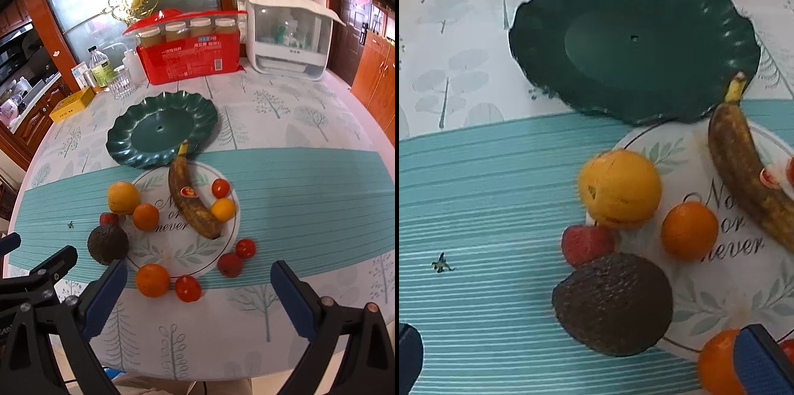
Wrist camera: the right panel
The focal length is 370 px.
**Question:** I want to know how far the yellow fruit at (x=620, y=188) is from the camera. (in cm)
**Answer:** 22.3 centimeters.

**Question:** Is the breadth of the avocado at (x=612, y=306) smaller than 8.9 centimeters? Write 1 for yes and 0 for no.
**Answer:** 1

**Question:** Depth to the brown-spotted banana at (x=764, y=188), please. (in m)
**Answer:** 0.231 meters.

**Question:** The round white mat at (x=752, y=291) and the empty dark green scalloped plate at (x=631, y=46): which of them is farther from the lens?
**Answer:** The empty dark green scalloped plate.

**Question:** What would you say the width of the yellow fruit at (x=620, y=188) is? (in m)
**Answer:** 0.055 meters.

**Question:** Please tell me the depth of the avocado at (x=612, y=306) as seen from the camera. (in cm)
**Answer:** 19.0 centimeters.

